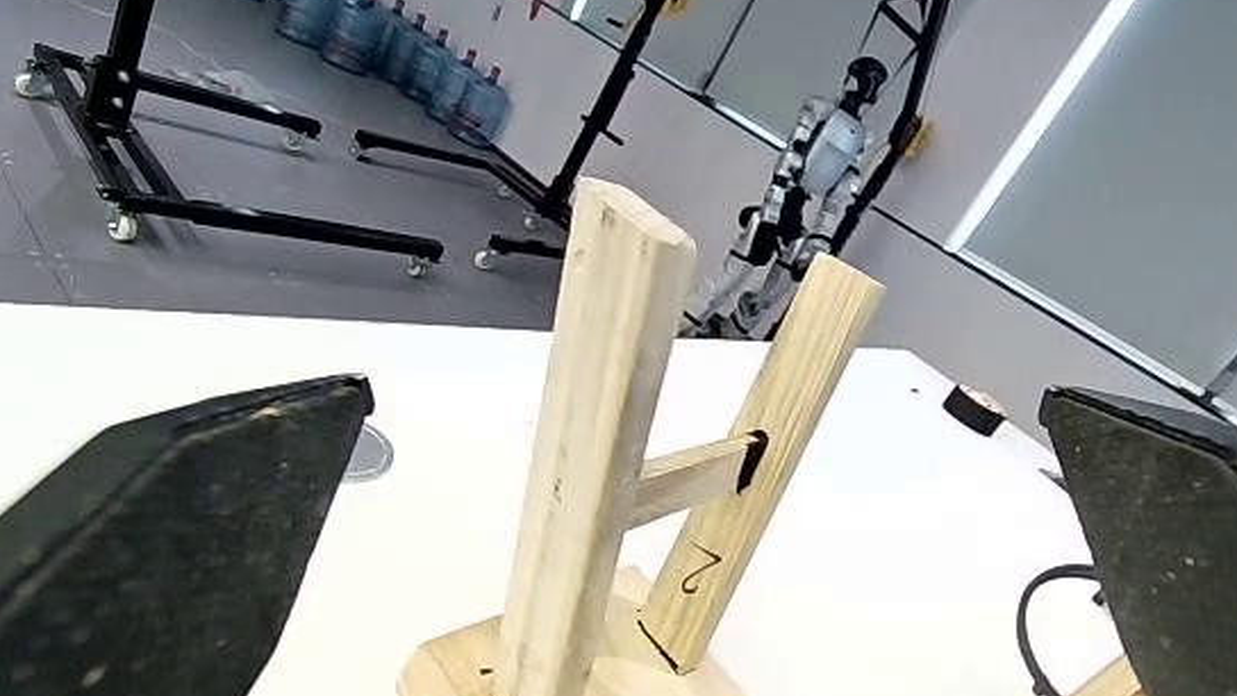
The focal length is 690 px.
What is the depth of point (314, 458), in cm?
8.4
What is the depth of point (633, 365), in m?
0.20
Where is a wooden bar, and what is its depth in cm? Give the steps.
Location: (837, 299)
Endpoints: (661, 652), (852, 269)
Size in pixels = √((852 - 661)² + (652 - 269)²) = 428 px
Physical size ≈ 21.6 cm
Distance from the camera = focal length · physical size / size in pixels = 690 · 21.6 / 428 = 34.8 cm
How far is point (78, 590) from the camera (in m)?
0.05
